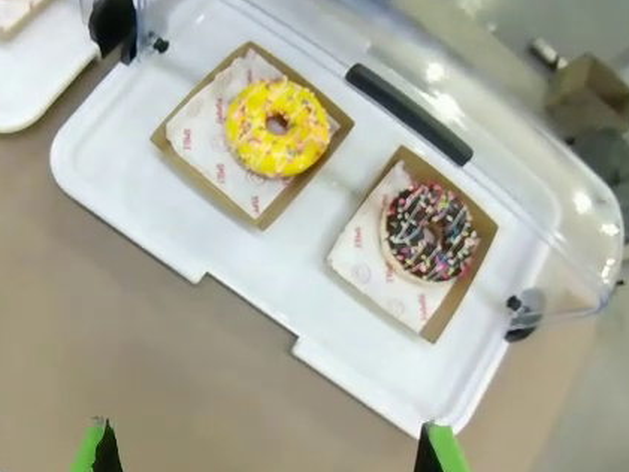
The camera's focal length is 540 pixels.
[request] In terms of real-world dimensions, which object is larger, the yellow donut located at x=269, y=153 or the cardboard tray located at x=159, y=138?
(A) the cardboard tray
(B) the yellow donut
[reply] (A) the cardboard tray
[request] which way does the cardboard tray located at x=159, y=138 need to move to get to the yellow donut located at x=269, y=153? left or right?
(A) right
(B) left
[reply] (A) right
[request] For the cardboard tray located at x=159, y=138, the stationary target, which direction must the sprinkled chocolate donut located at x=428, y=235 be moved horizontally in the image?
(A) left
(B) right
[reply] (A) left
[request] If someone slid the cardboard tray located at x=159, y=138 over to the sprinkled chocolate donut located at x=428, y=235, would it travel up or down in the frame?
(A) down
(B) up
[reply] (A) down
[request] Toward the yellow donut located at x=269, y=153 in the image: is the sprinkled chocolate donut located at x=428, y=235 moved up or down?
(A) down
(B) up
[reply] (B) up
